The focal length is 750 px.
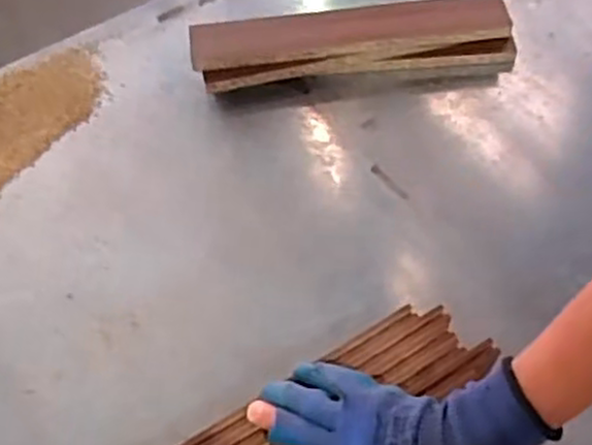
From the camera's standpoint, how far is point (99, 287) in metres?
0.702

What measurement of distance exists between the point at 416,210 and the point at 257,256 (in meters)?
0.163

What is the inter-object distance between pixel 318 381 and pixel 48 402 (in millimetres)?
246

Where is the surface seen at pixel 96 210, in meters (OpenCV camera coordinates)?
(-0.199, -0.012, 0.751)

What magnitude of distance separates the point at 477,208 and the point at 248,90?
28.1 centimetres

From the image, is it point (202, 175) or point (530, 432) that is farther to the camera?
point (202, 175)

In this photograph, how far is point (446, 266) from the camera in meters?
0.706

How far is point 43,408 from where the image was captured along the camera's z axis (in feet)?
2.103

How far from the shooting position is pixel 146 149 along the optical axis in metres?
0.795

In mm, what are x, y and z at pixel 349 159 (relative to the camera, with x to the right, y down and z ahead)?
(55, -65, 779)

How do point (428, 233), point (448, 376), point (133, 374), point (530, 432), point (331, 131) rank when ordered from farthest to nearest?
point (331, 131)
point (428, 233)
point (133, 374)
point (448, 376)
point (530, 432)

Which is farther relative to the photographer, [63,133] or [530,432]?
[63,133]

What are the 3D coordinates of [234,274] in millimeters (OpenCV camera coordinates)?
(-58, 49, 709)

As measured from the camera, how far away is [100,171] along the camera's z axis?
0.780m

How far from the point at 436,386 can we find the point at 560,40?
0.487 meters

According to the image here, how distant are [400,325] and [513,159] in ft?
0.834

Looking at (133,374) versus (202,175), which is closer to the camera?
(133,374)

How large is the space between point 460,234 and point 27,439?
1.415 feet

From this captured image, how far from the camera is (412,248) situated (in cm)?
71.9

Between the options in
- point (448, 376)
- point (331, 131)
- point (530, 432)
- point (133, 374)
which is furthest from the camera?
point (331, 131)

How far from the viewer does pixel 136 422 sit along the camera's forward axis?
0.628 m

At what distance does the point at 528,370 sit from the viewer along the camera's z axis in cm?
48.4

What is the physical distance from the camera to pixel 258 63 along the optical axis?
81.3cm
